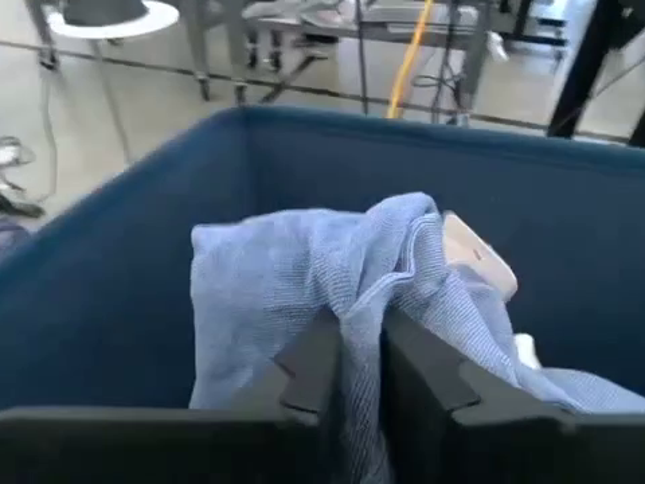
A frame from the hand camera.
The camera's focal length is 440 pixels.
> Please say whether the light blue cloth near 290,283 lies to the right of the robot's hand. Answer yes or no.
No
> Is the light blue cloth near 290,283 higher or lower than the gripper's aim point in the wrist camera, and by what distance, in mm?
Up: 8 millimetres
